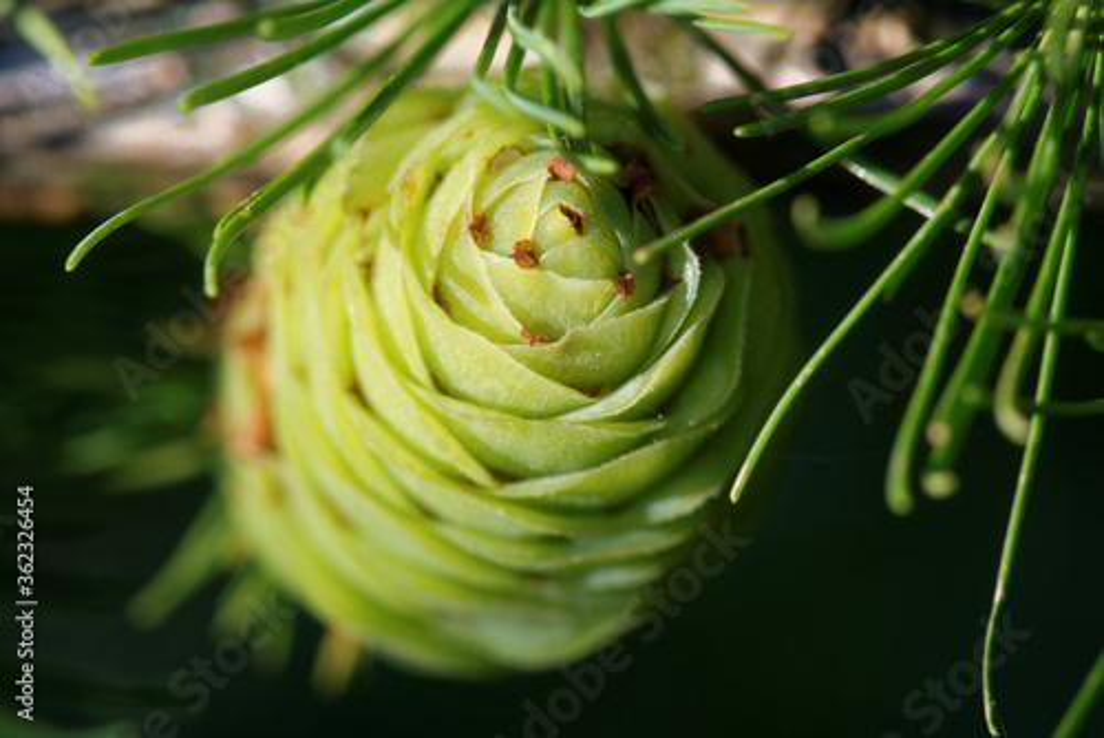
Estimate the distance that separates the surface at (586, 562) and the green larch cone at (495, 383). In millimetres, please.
9 millimeters
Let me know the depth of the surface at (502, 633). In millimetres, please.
77 millimeters
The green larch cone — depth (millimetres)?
67 millimeters
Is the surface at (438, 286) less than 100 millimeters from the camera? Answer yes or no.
yes
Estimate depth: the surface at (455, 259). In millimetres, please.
67 millimeters
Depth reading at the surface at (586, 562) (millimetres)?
71 millimeters
